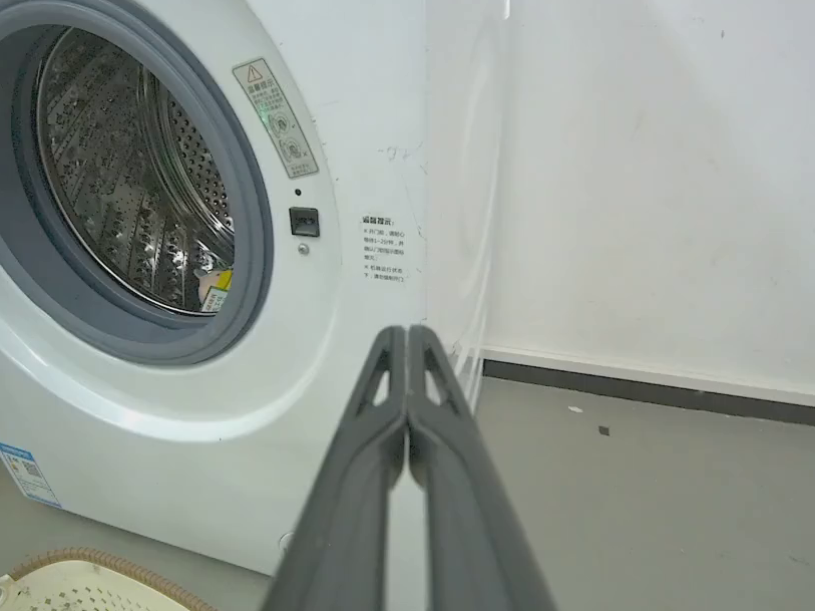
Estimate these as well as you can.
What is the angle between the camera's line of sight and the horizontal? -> 29°
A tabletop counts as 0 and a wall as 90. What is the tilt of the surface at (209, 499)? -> 89°
